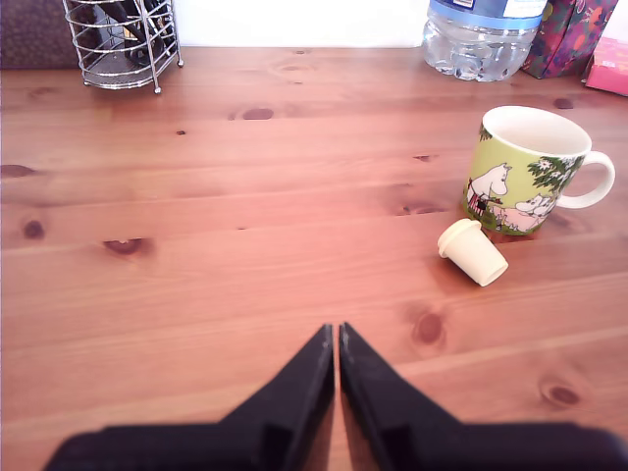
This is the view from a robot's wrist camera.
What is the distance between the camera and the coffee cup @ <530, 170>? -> Its depth is about 32.8 cm.
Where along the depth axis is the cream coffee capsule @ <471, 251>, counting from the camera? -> 31.9 cm, roughly.
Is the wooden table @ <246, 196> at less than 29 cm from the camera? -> No
